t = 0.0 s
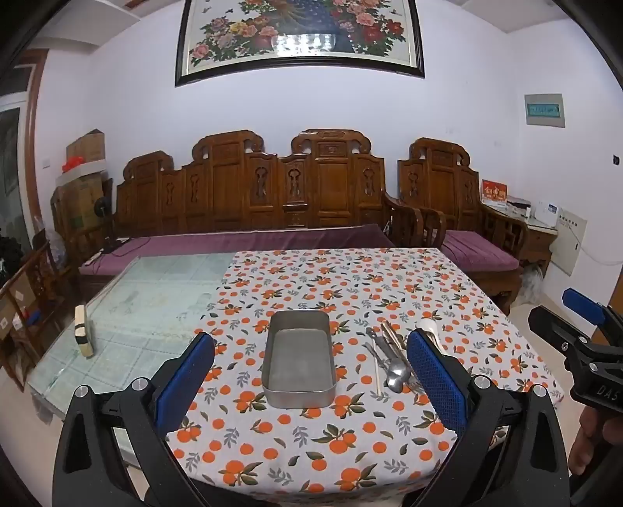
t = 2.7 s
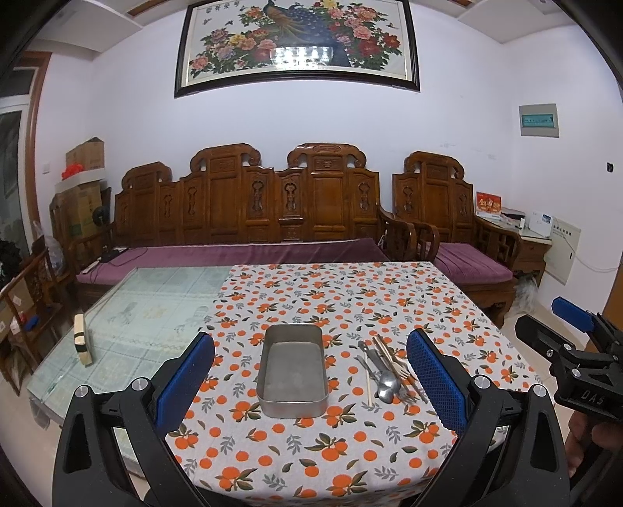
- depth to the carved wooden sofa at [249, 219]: 60.8 inches.
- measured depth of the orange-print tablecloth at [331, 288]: 30.8 inches.
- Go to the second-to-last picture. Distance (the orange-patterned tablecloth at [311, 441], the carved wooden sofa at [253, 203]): 56.8 inches.
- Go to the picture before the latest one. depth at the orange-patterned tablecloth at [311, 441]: 11.6 inches.
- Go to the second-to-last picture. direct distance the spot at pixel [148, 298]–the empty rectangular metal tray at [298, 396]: 23.8 inches.
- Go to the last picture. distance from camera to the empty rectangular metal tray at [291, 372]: 18.0 inches.
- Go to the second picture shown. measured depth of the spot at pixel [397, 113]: 54.0 inches.
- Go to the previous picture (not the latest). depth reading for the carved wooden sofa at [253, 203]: 59.5 inches.
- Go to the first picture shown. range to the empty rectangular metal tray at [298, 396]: 13.1 inches.
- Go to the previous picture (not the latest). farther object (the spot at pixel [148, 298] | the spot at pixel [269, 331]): The spot at pixel [148, 298].
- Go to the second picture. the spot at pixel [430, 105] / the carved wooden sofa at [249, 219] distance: 62.4 inches.
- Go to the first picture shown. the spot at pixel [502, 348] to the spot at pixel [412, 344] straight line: 21.3 inches.
